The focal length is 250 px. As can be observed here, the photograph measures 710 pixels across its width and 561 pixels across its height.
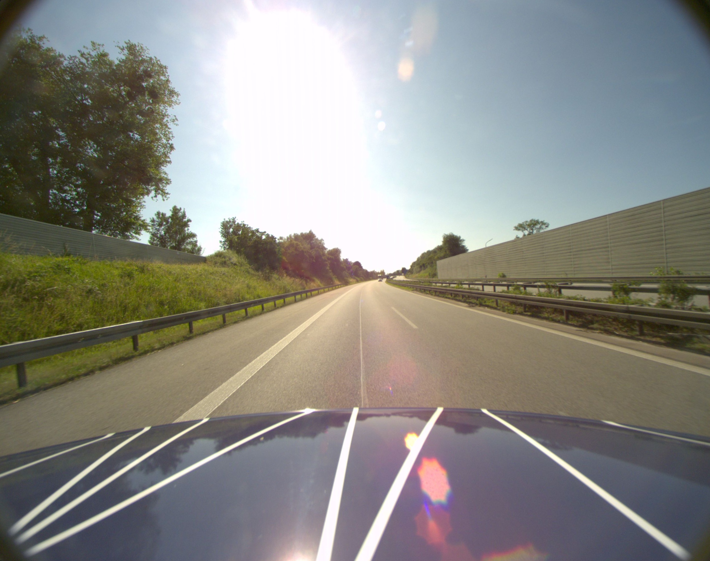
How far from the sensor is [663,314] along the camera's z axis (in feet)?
17.5

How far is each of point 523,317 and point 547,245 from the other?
27215 mm

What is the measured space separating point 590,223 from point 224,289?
3329 cm

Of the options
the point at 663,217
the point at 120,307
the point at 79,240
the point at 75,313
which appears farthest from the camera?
the point at 663,217

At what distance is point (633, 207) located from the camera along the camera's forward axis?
66.5ft

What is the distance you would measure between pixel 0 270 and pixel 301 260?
132ft

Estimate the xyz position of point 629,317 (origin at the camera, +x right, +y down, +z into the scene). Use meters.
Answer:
(6.11, 0.76, 5.58)

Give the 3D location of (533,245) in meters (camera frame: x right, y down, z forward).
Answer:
(23.12, -4.87, 32.50)

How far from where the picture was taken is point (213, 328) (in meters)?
9.85

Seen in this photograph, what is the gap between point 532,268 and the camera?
33.2m

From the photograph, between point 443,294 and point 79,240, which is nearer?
point 79,240

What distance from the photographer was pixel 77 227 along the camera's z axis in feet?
83.0

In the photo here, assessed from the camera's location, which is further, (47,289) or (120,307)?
(120,307)

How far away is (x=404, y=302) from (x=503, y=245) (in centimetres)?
3129

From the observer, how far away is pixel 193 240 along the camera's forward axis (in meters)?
48.7

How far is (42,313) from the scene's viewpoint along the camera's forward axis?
7.40 meters

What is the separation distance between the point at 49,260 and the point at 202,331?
8.00m

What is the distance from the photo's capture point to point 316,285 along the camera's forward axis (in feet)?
147

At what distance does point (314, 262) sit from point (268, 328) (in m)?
55.4

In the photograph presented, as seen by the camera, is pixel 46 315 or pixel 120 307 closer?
pixel 46 315

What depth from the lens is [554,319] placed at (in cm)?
830

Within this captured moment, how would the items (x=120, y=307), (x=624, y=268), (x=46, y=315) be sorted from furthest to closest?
1. (x=624, y=268)
2. (x=120, y=307)
3. (x=46, y=315)

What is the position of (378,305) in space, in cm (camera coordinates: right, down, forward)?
(136, 139, 1536)
